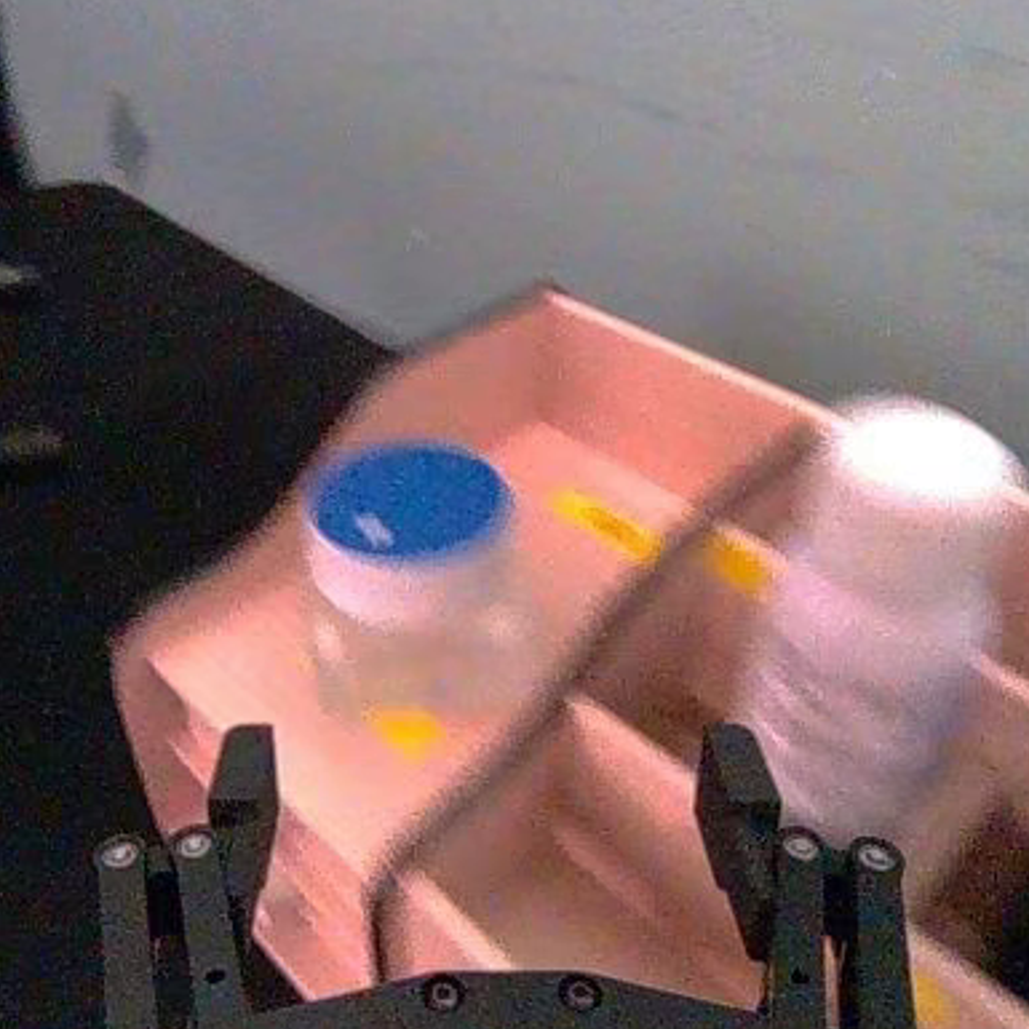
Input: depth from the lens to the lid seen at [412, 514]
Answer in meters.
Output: It's 0.253 meters away.
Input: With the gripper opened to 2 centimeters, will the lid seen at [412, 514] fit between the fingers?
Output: No
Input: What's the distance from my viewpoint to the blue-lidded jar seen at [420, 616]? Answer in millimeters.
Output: Roughly 249 millimeters from the viewpoint.
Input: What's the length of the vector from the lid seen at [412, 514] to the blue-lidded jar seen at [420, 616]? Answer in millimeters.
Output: Roughly 24 millimeters.
